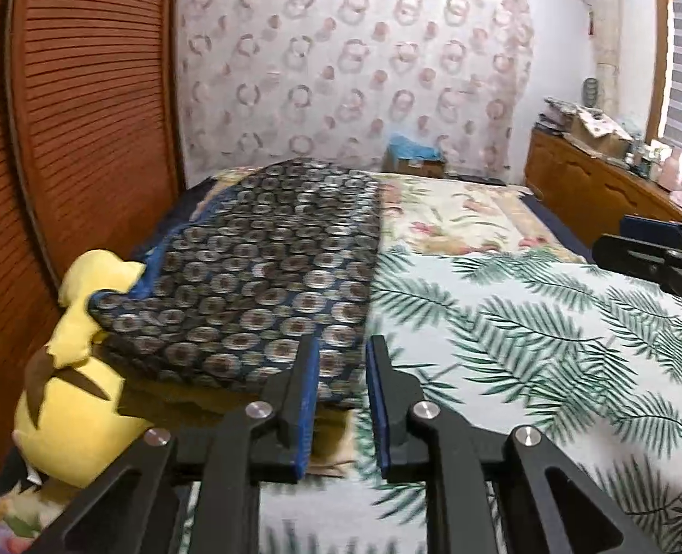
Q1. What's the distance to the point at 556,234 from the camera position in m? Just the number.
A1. 1.035

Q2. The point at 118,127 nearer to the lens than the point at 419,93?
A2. Yes

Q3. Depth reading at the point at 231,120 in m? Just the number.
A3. 1.782

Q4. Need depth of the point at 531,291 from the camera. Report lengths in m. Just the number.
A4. 0.338

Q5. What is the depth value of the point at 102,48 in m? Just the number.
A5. 0.505

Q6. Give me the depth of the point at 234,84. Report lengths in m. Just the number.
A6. 1.659

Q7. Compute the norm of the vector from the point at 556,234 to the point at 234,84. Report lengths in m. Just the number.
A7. 1.818

